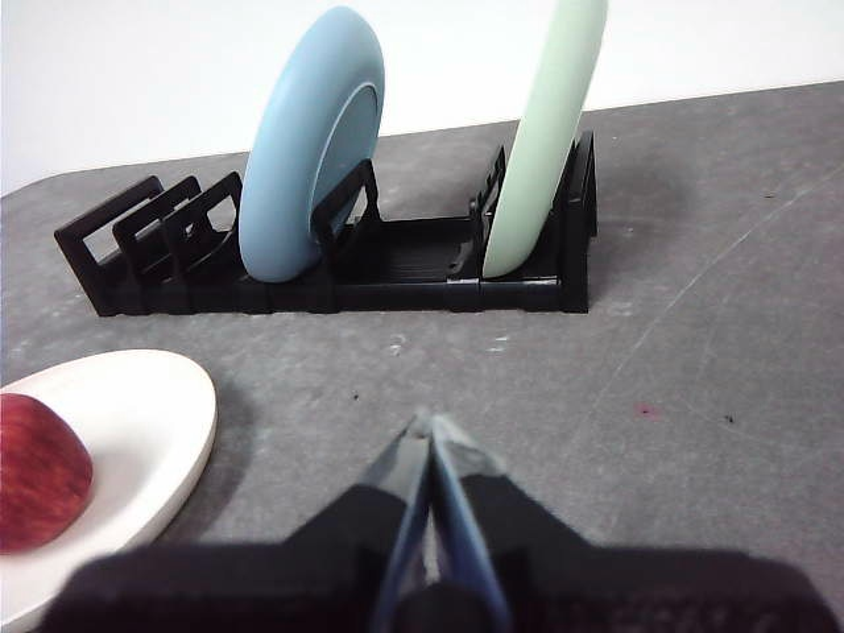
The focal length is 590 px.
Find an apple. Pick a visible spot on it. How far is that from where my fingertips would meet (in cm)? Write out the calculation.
Where the fingertips would meet: pixel (432, 429), depth ≈ 13.4 cm
Apple: pixel (38, 489), depth ≈ 27.0 cm
Ahead = object depth − fingertip depth = 27.0 − 13.4 = 13.6 cm
Right of the fingertips ≈ -17.8 cm
Down from the fingertips ≈ 5.4 cm
Distance = √(ahead² + right² + down²) = √(13.6² + (-17.8)² + 5.4²) = 23.0 cm
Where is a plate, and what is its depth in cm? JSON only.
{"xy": [145, 422], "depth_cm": 35.6}
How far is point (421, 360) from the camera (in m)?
0.366
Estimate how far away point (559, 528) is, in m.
0.086
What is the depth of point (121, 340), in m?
0.458
